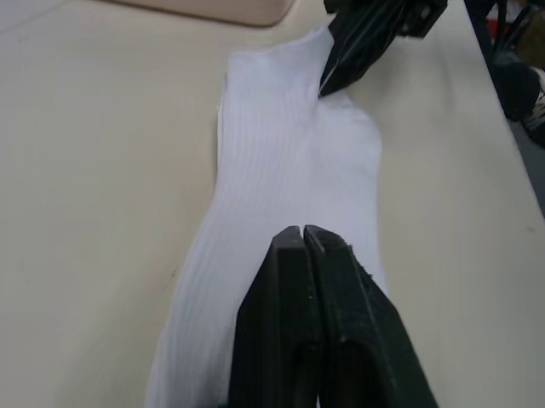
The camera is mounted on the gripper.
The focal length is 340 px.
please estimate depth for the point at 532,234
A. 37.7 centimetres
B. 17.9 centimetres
B. 17.9 centimetres

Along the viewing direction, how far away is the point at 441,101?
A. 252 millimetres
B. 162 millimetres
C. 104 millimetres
A. 252 millimetres

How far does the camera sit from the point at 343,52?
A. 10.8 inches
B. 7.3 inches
B. 7.3 inches

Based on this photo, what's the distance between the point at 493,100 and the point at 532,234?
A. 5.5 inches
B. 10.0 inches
A. 5.5 inches

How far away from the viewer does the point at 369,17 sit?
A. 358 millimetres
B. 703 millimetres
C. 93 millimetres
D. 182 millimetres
D. 182 millimetres

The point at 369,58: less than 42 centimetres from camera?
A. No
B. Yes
B. Yes

